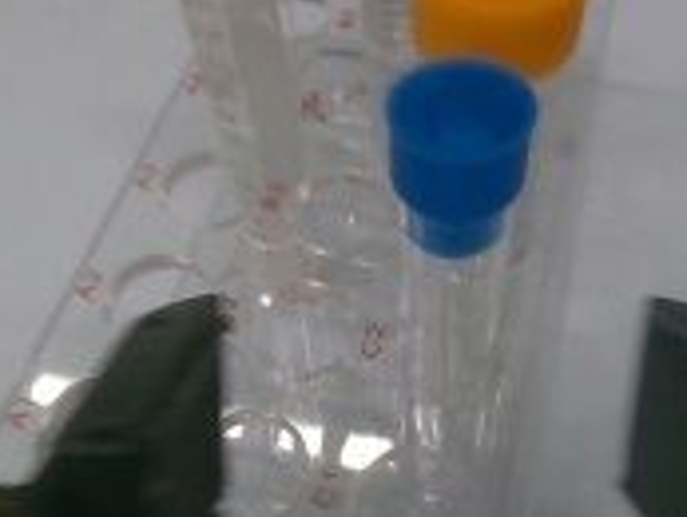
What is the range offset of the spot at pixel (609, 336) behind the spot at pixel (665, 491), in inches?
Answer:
4.7in.
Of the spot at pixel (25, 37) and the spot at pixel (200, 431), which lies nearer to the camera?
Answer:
The spot at pixel (200, 431).
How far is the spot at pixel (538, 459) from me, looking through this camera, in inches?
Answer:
7.5in.
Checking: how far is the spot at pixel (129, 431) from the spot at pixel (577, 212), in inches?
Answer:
7.2in.
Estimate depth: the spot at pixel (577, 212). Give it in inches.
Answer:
9.2in.
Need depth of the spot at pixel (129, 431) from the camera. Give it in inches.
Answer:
2.8in.
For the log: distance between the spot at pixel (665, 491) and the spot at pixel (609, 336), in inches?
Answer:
4.9in.
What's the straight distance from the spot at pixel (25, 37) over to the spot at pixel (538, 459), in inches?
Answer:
8.5in.
